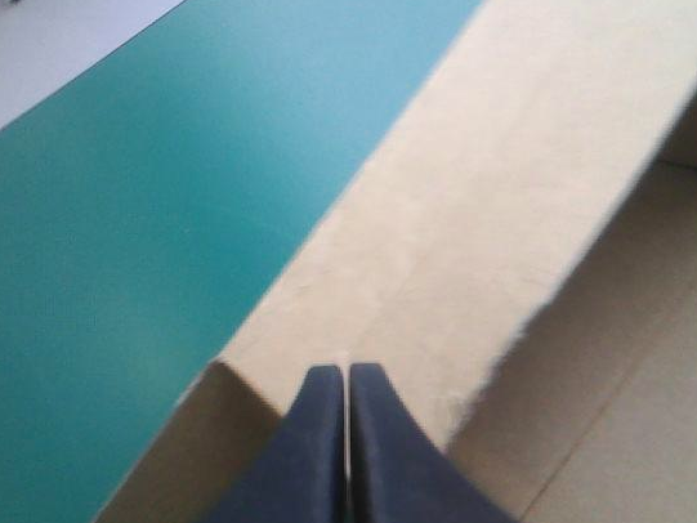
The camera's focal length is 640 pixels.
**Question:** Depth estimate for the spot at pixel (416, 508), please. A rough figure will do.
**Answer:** Looks like 73 millimetres.

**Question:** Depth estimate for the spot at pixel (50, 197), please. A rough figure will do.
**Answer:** Looks like 567 millimetres.

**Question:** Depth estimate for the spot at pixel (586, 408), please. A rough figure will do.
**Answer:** Looks like 377 millimetres.

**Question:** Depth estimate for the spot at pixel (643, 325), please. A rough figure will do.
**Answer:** Looks like 383 millimetres.

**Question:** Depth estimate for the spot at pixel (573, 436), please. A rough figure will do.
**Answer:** Looks like 375 millimetres.

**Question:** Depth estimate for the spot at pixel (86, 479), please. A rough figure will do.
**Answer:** Looks like 461 millimetres.

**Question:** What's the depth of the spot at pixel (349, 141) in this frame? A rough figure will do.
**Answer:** Depth: 491 millimetres.

